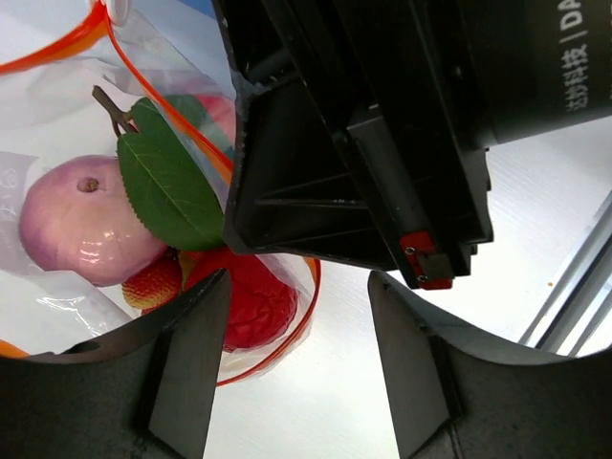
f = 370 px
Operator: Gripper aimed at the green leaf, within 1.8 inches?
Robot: no
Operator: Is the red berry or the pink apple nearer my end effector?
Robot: I'd say the red berry.
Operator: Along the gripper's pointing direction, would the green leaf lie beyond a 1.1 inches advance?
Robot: yes
